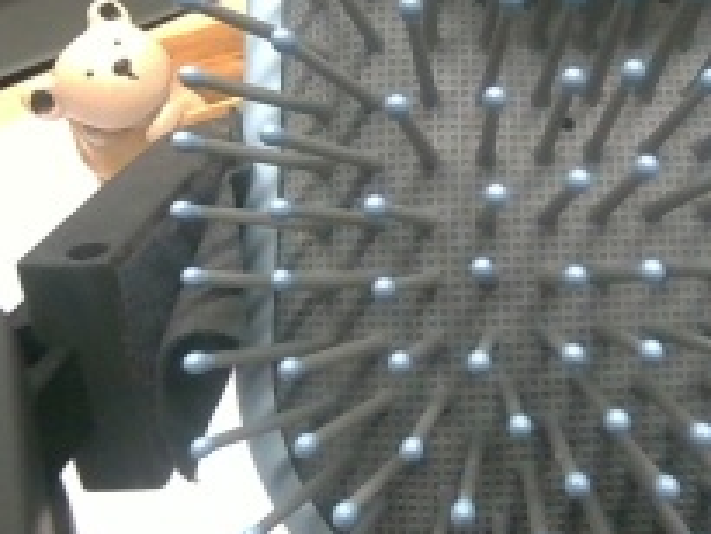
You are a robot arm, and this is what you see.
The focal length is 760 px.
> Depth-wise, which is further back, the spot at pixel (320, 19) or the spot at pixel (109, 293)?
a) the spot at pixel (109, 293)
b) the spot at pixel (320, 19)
b
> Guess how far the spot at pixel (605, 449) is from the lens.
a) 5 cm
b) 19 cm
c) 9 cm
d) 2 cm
c
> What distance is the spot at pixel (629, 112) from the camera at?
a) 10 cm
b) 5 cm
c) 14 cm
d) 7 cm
a
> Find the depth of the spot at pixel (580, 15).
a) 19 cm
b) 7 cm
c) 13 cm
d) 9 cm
d
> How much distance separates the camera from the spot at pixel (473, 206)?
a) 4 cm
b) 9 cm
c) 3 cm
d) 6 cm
b
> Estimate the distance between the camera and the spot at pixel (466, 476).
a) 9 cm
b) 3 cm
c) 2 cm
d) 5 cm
a
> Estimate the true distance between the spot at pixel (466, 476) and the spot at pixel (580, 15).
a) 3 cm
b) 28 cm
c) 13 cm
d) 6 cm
d
